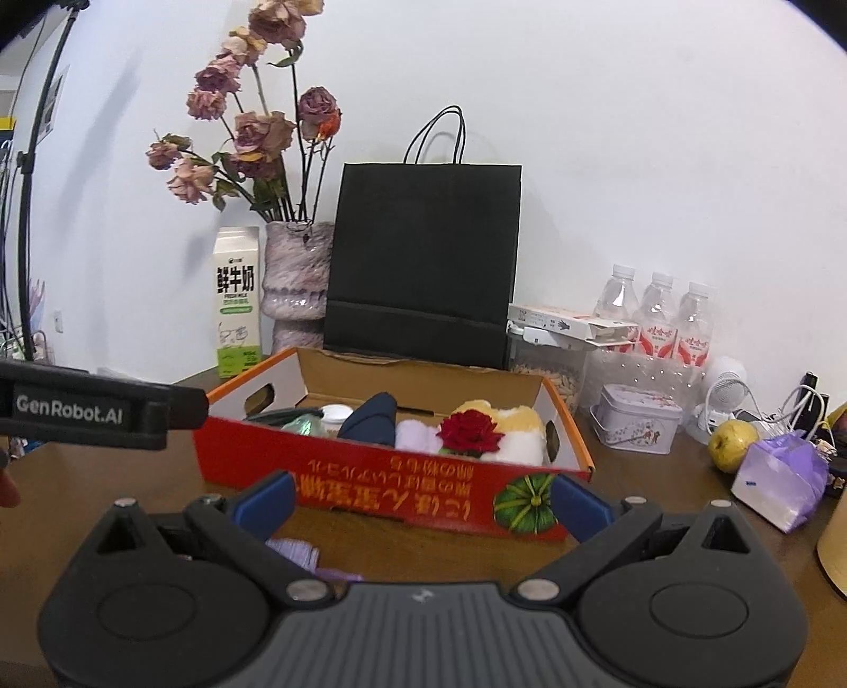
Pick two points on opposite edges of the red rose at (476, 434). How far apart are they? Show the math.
Actual size ≈ 5.1 cm
Opposite edges: (442, 422), (498, 443)
Size in the image = √((498 − 442)² + (443 − 422)²) = 60 px
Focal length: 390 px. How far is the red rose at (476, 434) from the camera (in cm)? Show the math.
Depth = focal length × actual size ÷ size in the image = 390 × 5.1 ÷ 60 = 33.1 cm
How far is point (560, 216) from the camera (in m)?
0.517
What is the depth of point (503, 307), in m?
0.463
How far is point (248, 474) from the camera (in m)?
0.297
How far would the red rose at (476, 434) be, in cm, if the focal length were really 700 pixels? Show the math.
Depth = focal length × actual size ÷ size in the image = 700 × 5.1 ÷ 60 = 59.5 cm
